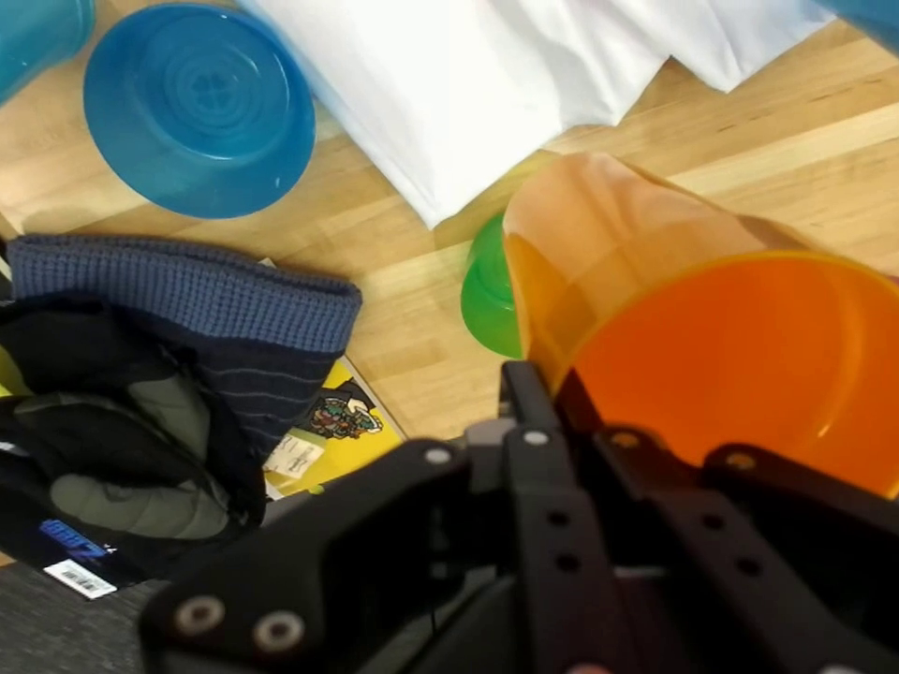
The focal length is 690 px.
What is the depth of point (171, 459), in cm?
48.5
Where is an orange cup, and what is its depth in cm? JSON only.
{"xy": [729, 338], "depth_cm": 21.3}
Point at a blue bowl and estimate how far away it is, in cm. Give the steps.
Position in the image: (197, 96)
Endpoints: (85, 110), (314, 110)
Span in the image = 314 - 85 = 229 px
True span ≈ 11.9 cm
Distance from the camera = focal length * true span / span in the image = 690 * 11.9 / 229 = 35.9 cm
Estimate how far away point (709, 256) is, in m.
0.147
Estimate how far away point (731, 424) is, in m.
0.214
